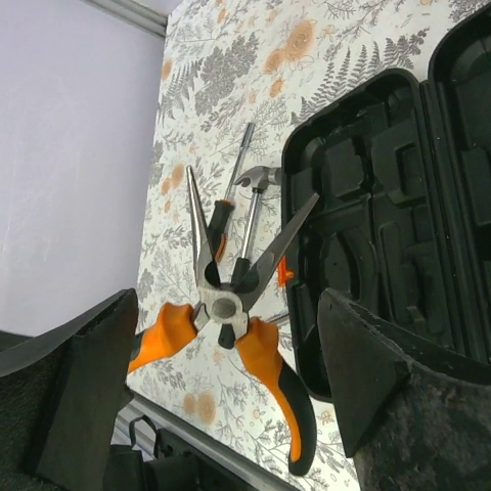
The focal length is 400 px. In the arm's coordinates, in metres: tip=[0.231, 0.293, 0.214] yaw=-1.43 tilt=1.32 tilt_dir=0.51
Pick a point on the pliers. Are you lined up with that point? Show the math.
Pliers: at (226, 302)
Spot straight below the gripper: (456, 320)
Offset right in the image ~ -0.008 m
Offset up in the image ~ 0.000 m
Image right, in the arm's axes = (cos(yaw), sin(yaw)) = (cos(-1.43), sin(-1.43)) = (0.140, -0.990)
Image up, in the arm's axes = (-sin(yaw), cos(yaw)) = (0.990, 0.140)
Move = offset right * image right + offset up * image up = -0.008 * (0.140, -0.990) + 0.000 * (0.990, 0.140) = (-0.001, 0.008) m
Goal = tip + move = (0.231, 0.293) + (-0.001, 0.008) = (0.230, 0.301) m
Length of the move = sqrt((-0.001)**2 + 0.008**2) = 0.008 m
Lined up (within 0.02 m)? 0.008 < 0.02, so yes
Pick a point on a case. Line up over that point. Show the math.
Case: at (437, 164)
Spot straight below the gripper: (456, 320)
Offset right in the image ~ 0.002 m
Offset up in the image ~ 0.105 m
Image right, in the arm's axes = (cos(yaw), sin(yaw)) = (cos(-1.43), sin(-1.43)) = (0.140, -0.990)
Image up, in the arm's axes = (-sin(yaw), cos(yaw)) = (0.990, 0.140)
Move = offset right * image right + offset up * image up = 0.002 * (0.140, -0.990) + 0.105 * (0.990, 0.140) = (0.104, 0.013) m
Goal = tip + move = (0.231, 0.293) + (0.104, 0.013) = (0.335, 0.306) m
Length of the move = sqrt(0.104**2 + 0.013**2) = 0.105 m
Lined up to begin with (within 0.02 m)? 0.105 >= 0.02, so no
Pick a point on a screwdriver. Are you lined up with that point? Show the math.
Screwdriver: at (223, 207)
Spot straight below the gripper: (456, 320)
Offset right in the image ~ -0.264 m
Offset up in the image ~ 0.158 m
Image right, in the arm's axes = (cos(yaw), sin(yaw)) = (cos(-1.43), sin(-1.43)) = (0.140, -0.990)
Image up, in the arm's axes = (-sin(yaw), cos(yaw)) = (0.990, 0.140)
Move = offset right * image right + offset up * image up = -0.264 * (0.140, -0.990) + 0.158 * (0.990, 0.140) = (0.119, 0.283) m
Goal = tip + move = (0.231, 0.293) + (0.119, 0.283) = (0.350, 0.576) m
Length of the move = sqrt(0.119**2 + 0.283**2) = 0.307 m
Lined up (within 0.02 m)? 0.307 >= 0.02, so no
